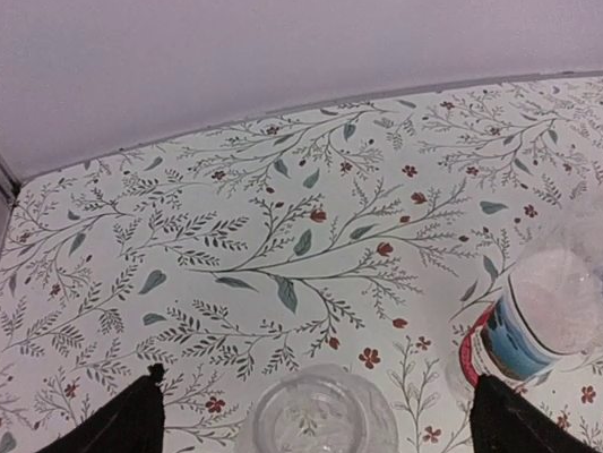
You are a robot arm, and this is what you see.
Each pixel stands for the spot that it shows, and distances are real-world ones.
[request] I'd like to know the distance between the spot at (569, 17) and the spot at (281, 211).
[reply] approximately 22.6 in
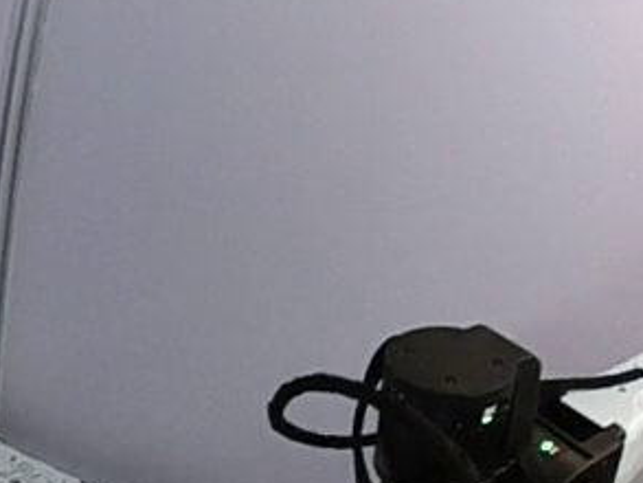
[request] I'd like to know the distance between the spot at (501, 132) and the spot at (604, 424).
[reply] approximately 16.2 in
